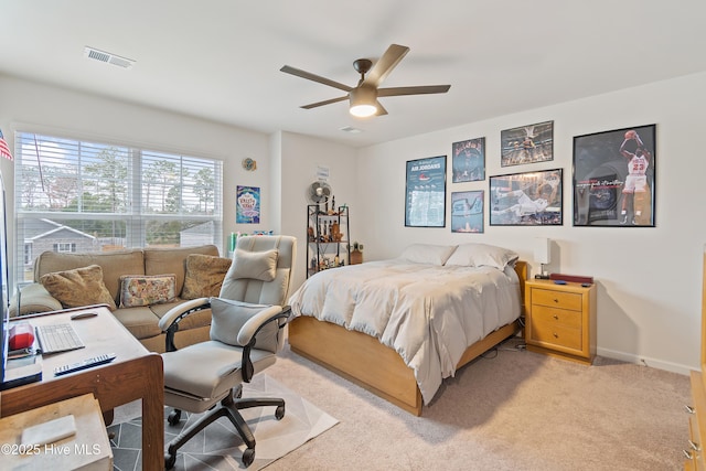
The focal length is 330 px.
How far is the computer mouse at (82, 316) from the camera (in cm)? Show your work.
Endpoints: (70, 317), (97, 314)
Actual span ≈ 15.3 cm
Span in pixels = √((97 − 70)² + (317 − 314)²) = 27 px
Depth = focal length × actual span ÷ span in pixels = 330 × 15.3 ÷ 27 = 187.0 cm
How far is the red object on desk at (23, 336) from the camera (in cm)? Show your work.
Endpoints: (20, 322), (20, 350)
Actual span ≈ 11.2 cm
Span in pixels = 350 − 322 = 28 px
Depth = focal length × actual span ÷ span in pixels = 330 × 11.2 ÷ 28 = 132.0 cm
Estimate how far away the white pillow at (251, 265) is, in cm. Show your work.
Endpoints: (231, 263), (277, 266)
Actual span ≈ 34.8 cm
Span in pixels = √((277 − 231)² + (266 − 263)²) = 46 px
Depth = focal length × actual span ÷ span in pixels = 330 × 34.8 ÷ 46 = 249.7 cm
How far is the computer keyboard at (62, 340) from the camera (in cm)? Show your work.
Endpoints: (37, 343), (79, 336)
Actual span ≈ 18.7 cm
Span in pixels = √((79 − 37)² + (343 − 336)²) = 43 px
Depth = focal length × actual span ÷ span in pixels = 330 × 18.7 ÷ 43 = 143.5 cm
